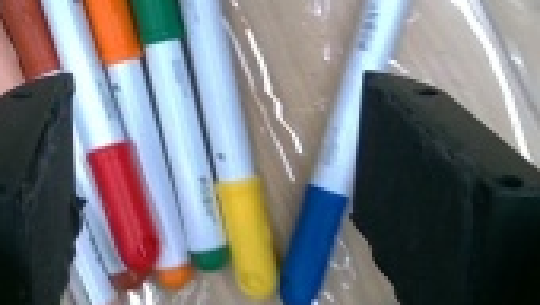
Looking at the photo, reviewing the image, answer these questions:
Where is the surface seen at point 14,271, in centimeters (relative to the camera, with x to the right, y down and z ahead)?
(-2.6, 1.2, 6.8)

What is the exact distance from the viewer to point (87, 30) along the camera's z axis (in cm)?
25.0

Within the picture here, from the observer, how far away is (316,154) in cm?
28.0

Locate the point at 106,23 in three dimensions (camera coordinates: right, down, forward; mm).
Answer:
(-61, -48, 250)

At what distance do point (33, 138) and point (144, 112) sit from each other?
0.590ft

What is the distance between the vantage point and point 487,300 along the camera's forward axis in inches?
3.02

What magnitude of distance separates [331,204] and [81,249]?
0.095 metres

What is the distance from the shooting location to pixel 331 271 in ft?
0.934

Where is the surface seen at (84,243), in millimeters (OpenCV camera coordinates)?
(-71, 34, 258)

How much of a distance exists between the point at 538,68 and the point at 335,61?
79 mm

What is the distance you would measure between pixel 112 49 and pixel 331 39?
8.7 cm

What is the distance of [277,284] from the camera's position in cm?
27.8

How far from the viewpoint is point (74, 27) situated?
24.7 centimetres

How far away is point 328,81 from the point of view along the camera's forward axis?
27.8cm

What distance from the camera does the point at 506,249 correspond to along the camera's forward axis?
7.5 centimetres

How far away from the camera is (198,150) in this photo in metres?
0.260
